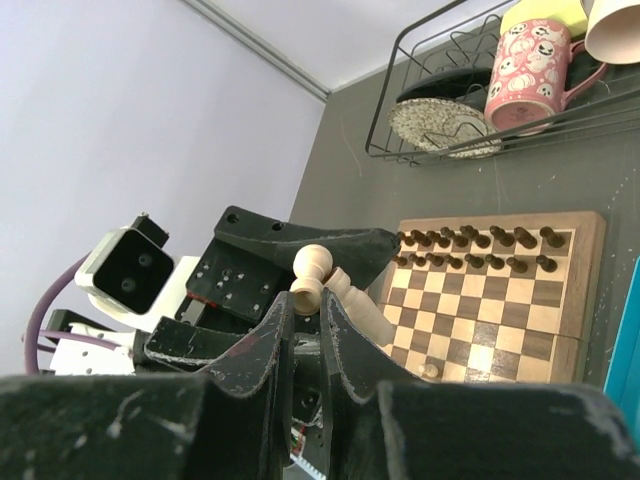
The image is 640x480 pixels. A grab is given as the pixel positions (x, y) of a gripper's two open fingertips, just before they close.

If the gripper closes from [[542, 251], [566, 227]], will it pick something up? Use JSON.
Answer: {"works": true}

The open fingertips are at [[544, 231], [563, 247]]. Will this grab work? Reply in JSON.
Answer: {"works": true}

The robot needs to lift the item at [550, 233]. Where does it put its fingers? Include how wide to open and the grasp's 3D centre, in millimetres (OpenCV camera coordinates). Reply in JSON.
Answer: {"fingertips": [[542, 244], [566, 233]], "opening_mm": 27, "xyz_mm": [267, -5, 443]}

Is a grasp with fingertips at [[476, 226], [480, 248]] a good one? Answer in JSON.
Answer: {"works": true}

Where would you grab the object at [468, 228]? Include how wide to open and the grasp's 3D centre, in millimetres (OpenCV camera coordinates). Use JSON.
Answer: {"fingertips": [[460, 243], [494, 232]], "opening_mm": 48, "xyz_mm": [202, -7, 505]}

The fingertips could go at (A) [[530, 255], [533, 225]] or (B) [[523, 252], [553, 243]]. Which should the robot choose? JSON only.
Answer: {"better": "A", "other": "blocked"}

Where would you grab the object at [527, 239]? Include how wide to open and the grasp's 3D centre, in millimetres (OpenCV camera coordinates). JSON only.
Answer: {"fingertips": [[512, 245], [545, 235]], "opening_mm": 38, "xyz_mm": [249, -3, 464]}

